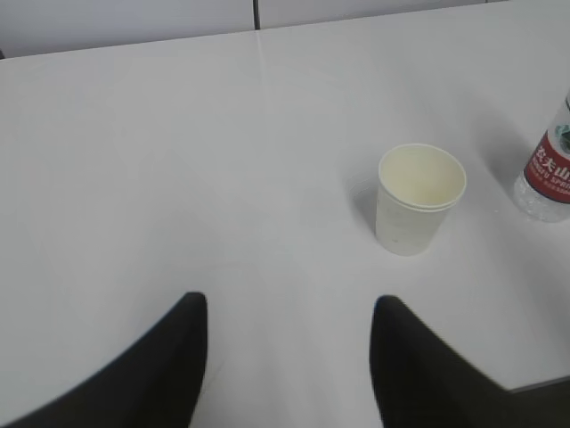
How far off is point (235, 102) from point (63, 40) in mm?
293

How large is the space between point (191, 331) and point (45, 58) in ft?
1.99

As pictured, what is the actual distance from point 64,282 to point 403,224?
28.8cm

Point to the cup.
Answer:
[419,199]

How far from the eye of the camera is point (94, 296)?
36.8 centimetres

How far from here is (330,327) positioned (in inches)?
13.77

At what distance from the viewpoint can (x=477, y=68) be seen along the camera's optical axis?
57.2 cm

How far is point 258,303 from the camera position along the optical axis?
0.36m

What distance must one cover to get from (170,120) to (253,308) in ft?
0.83

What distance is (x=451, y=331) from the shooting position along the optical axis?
34.5 cm

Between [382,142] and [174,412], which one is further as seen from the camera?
[382,142]

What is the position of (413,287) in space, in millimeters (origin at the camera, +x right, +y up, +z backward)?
(106, -72, -369)

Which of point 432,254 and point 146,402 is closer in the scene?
point 146,402

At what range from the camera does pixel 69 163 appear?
46.2 cm

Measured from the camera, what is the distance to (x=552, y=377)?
1.049 feet

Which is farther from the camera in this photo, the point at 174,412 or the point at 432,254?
the point at 432,254

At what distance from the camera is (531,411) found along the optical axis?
0.232 ft

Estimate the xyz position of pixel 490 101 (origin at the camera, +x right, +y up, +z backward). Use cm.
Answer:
(24.3, 12.1, -52.9)
